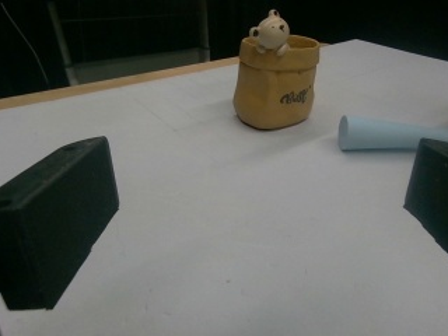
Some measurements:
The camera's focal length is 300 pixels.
Question: Depth-wise, the brush at (398, 132) or the spot at (367, 223): which comes first?
Answer: spot at (367, 223)

Question: Which is at less depth: the pouch at (275, 87) or the spot at (353, 176)?
Answer: spot at (353, 176)

Question: Nearer to camera: the spot at (76, 293), or the spot at (35, 36)?
Answer: spot at (76, 293)

Question: Depth of the spot at (251, 119) from the viewer in inches? A rough figure will do.
Answer: 12

Question: Which is farther from the spot the photo was taken from, the spot at (31, 182) or the spot at (242, 162)?
Answer: spot at (242, 162)

Question: Estimate how far the spot at (76, 293) lies from the pouch at (275, 87) in the physical scene. Measure in inches. A rough figure will do.
Answer: 9

Question: Measure how far the brush at (398, 132) and the spot at (251, 119) are from each other. Measure in inches. A rough figure will do.
Answer: 5

